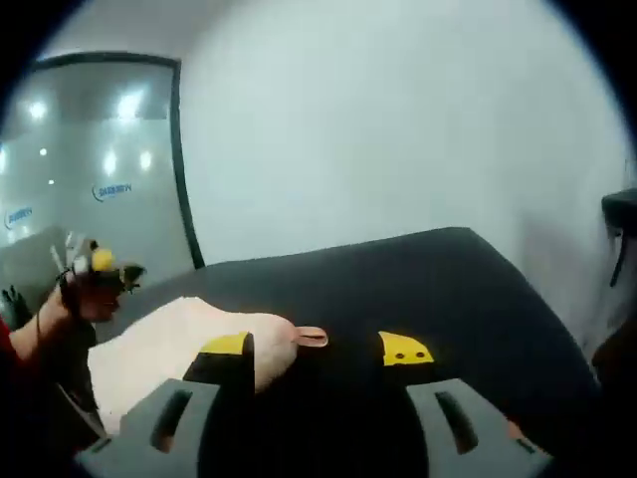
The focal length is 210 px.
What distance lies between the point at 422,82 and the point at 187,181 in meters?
1.232

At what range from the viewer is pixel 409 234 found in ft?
1.878

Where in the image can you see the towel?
[169,344]

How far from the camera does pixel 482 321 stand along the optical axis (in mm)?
134

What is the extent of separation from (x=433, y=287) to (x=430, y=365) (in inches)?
7.71

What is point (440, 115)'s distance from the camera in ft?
1.496

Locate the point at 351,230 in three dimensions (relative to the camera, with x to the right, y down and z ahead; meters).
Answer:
(0.113, -0.026, 0.673)

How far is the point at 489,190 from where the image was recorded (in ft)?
1.455

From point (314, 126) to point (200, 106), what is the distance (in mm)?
770

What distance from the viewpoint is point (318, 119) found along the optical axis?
24.75 inches

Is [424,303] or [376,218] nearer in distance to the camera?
[424,303]

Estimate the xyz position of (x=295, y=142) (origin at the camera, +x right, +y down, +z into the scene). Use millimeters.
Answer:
(-76, -337, 688)

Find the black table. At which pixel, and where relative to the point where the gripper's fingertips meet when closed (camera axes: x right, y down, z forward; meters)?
(418, 289), offset (0.118, 0.009, 0.113)

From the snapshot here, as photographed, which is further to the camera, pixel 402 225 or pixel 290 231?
pixel 290 231

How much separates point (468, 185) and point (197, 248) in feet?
4.272

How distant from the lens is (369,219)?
63.8 centimetres

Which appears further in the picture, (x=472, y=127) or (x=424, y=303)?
(x=472, y=127)

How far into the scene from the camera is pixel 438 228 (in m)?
0.543

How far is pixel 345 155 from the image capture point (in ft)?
2.040
